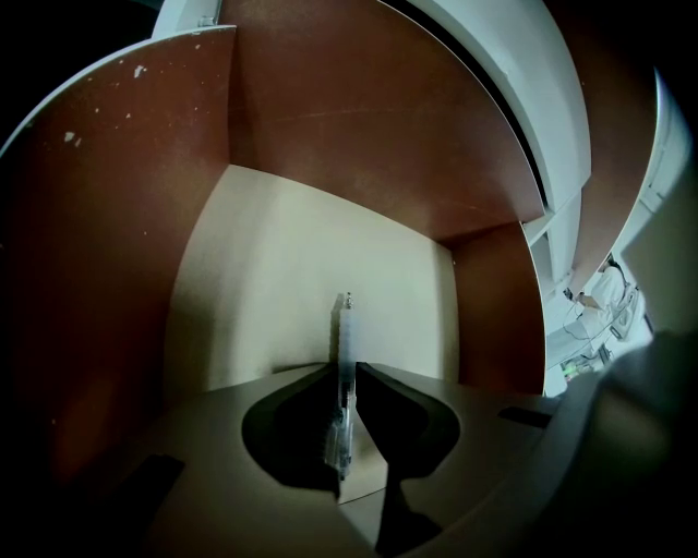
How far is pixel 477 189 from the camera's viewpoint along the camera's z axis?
0.355ft

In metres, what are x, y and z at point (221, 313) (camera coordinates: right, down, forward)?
(-0.076, 0.020, 0.084)

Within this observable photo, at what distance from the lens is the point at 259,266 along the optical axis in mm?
99

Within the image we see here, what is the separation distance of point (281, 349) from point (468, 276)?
0.738 feet

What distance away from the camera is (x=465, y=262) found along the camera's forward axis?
0.195 metres

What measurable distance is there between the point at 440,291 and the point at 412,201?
0.110 meters

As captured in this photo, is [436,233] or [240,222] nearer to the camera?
[240,222]

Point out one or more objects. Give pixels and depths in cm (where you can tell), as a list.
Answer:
- clear pen [345,326]
- open drawer [293,262]: 11.0 cm

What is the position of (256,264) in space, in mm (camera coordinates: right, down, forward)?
(-59, -10, 98)

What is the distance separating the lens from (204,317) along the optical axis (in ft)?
0.256

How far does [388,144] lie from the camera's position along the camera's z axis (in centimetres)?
8.7

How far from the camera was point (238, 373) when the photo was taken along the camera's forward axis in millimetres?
80

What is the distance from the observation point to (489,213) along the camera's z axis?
131 mm

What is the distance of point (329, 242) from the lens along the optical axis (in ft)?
0.413

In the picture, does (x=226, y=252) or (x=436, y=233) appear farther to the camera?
(x=436, y=233)

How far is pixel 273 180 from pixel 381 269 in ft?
0.385

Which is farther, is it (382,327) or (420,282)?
(420,282)

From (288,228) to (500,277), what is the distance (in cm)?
22.6
